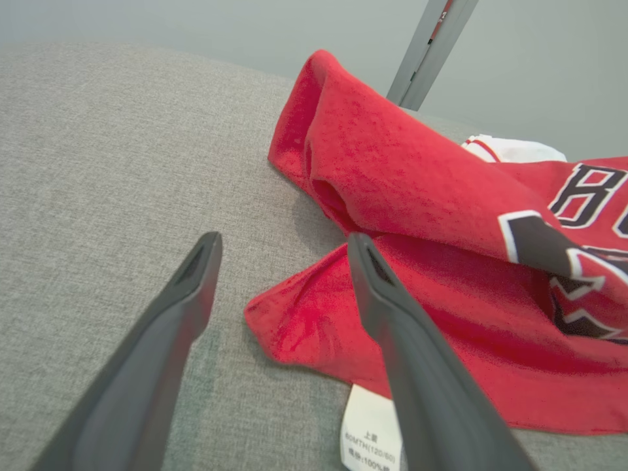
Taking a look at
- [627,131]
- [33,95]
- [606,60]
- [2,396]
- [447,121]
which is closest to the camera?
[2,396]

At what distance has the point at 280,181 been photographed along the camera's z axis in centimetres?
20.6

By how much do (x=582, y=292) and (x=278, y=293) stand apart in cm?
11.8

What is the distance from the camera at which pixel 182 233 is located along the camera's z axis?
0.160 meters

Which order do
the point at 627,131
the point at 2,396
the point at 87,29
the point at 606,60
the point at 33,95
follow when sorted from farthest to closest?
the point at 627,131
the point at 606,60
the point at 87,29
the point at 33,95
the point at 2,396

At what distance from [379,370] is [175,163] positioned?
16.2 centimetres

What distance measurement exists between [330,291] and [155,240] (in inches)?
3.55

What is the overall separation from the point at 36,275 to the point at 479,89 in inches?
29.29

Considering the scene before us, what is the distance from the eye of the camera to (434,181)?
5.13 inches

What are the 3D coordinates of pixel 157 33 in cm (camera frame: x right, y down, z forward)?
(-29.1, -38.1, 54.8)

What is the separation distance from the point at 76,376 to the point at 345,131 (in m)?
0.146

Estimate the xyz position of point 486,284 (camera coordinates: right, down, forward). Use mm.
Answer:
(73, 21, 145)

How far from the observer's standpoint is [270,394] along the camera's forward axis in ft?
0.417

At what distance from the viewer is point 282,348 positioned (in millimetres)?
123

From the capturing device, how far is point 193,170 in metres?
0.192

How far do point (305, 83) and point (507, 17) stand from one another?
0.582 metres

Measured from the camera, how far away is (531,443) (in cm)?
14.7

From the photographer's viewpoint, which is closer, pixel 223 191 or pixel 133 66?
pixel 223 191

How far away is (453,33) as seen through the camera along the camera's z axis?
57.0 cm

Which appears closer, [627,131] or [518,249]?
[518,249]

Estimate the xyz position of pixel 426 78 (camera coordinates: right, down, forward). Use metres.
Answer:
(0.217, -0.303, 0.627)

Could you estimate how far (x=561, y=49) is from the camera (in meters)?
0.589

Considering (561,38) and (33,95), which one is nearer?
(33,95)
